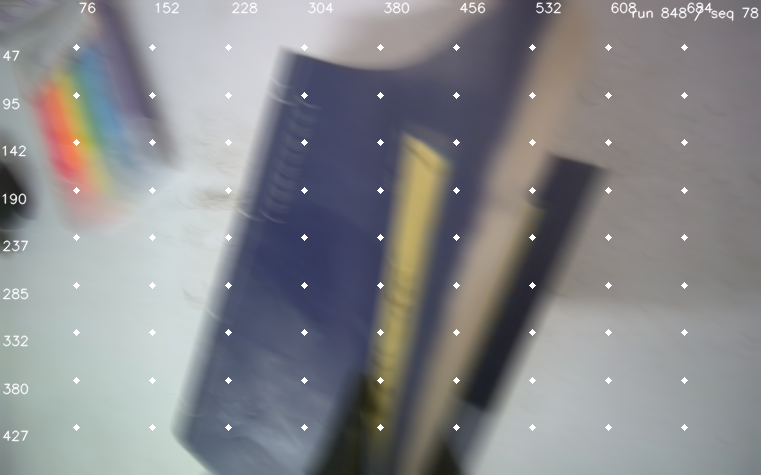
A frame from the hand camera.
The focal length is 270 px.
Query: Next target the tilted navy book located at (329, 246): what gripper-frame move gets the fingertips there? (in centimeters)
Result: 2.2 centimeters to the left / 3.4 centimeters up / 3.5 centimeters forward
